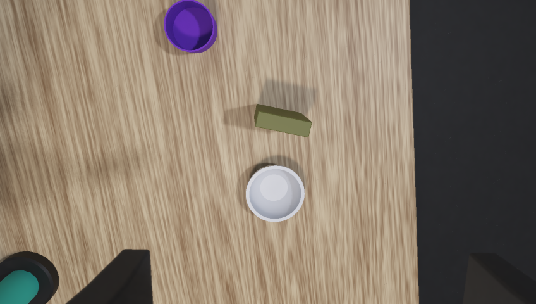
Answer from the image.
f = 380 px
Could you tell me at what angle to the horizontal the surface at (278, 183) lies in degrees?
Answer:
0
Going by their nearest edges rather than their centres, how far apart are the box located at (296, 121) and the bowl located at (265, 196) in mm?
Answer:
56
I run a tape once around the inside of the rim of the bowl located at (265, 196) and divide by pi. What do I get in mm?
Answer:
74
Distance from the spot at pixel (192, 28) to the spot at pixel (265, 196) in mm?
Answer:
261
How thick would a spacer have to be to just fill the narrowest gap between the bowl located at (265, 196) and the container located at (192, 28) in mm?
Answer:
178
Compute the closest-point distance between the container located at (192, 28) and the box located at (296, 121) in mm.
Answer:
100
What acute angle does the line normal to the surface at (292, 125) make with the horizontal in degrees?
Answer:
90
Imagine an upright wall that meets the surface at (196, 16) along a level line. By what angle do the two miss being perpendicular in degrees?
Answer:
0
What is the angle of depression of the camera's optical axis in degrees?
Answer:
77
